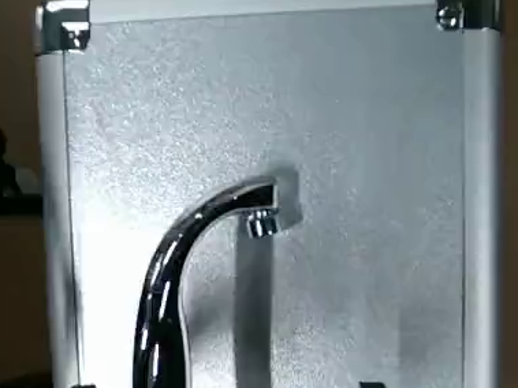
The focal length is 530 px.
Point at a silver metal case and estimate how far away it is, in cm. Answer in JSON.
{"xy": [349, 88], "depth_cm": 17.3}
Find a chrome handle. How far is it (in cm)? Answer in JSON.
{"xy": [160, 358], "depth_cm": 15.1}
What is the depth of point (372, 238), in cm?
17.6
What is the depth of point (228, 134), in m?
0.178
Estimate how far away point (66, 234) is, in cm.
18.4
